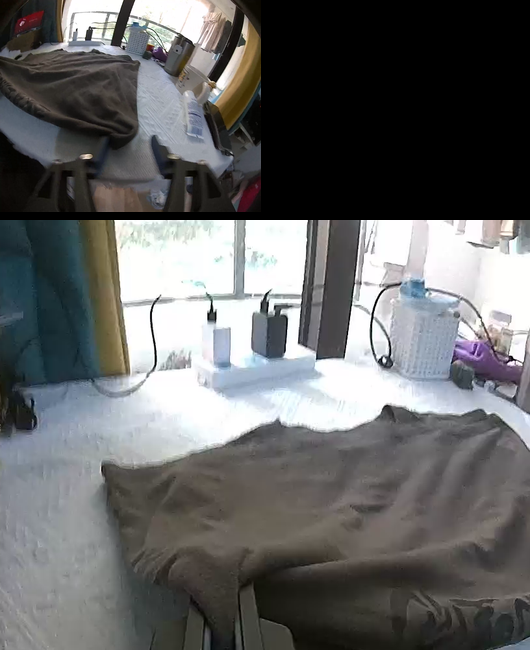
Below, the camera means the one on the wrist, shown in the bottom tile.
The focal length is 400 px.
### Is the spot at pixel (382, 251) located more distant from the camera compared to the power strip at (258, 369)? (Y/N)
Y.

### The garment at (359, 507) — depth? Use centimeters.
34.5

### From the table at (68, 553), how far is the power strip at (258, 369)? Use centimeters.
37.8

### The spot at pixel (135, 259) and the table at (68, 553): which one is nearer to the camera?
table at (68, 553)

### What is the distance between the camera and the spot at pixel (439, 243)? Use centimeters.
213.8

